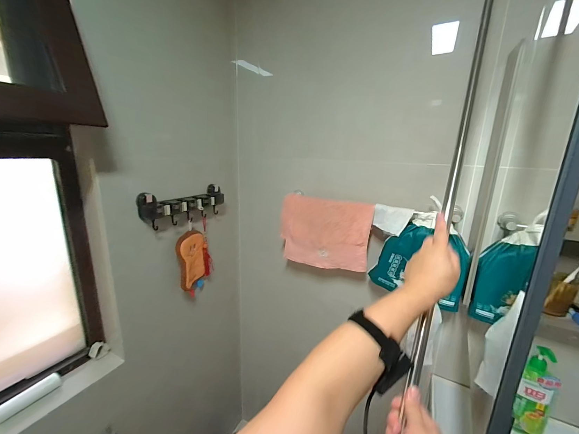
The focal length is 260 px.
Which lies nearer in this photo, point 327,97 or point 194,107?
point 194,107

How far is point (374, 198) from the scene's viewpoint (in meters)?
1.218

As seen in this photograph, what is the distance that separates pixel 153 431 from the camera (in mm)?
907

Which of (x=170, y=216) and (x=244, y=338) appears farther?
(x=244, y=338)

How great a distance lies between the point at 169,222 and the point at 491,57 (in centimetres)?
110.3

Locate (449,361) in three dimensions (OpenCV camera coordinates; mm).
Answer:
(559, 506, 913)

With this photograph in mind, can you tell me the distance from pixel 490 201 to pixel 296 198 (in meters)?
0.599

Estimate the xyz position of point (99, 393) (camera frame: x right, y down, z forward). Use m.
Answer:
(-0.595, 0.554, 0.803)

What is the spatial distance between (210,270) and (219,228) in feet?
0.616

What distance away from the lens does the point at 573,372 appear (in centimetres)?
84.5

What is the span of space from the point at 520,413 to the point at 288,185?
45.68 inches

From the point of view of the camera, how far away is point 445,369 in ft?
3.024

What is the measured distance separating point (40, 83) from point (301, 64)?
0.913m

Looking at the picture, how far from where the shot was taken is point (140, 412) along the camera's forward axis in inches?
35.06

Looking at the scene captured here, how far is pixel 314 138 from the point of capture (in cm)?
127.1

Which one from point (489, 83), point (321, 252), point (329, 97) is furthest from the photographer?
point (329, 97)

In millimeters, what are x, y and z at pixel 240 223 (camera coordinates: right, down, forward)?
(-239, 32, 1257)

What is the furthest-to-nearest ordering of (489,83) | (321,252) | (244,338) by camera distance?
(244,338), (321,252), (489,83)

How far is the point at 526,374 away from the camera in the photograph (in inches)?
30.51

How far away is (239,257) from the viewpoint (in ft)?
4.261

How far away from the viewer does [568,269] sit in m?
0.718

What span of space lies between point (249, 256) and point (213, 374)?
21.30 inches

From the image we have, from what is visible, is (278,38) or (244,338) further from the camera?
(244,338)
